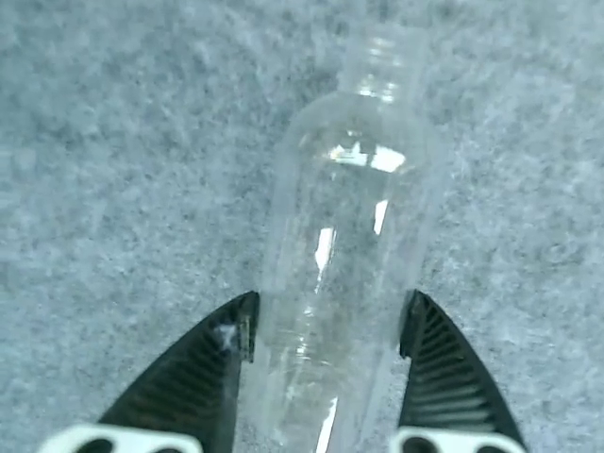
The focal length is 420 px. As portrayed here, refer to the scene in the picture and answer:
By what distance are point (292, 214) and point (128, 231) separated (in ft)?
0.17

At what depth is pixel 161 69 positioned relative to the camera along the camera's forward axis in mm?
114

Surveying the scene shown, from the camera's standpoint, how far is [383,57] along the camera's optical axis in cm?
11.0

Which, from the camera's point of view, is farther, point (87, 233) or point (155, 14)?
point (87, 233)

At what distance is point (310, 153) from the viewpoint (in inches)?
4.65

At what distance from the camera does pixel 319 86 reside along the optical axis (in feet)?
0.37

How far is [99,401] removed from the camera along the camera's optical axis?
0.17 m

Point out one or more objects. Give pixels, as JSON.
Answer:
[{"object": "clear bottle", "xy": [345, 246]}]

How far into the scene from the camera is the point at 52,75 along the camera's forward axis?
0.12 metres

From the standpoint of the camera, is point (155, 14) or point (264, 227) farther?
point (264, 227)

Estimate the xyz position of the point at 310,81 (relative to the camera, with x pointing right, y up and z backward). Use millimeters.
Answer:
(-1, 39, -113)

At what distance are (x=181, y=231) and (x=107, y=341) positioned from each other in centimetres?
5.6

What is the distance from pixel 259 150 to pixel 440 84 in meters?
0.05

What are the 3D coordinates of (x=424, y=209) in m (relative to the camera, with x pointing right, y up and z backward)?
(0.033, 0.005, -0.126)

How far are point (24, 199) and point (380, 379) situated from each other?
127mm

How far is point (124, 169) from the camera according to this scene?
0.413 feet

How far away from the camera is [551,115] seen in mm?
114
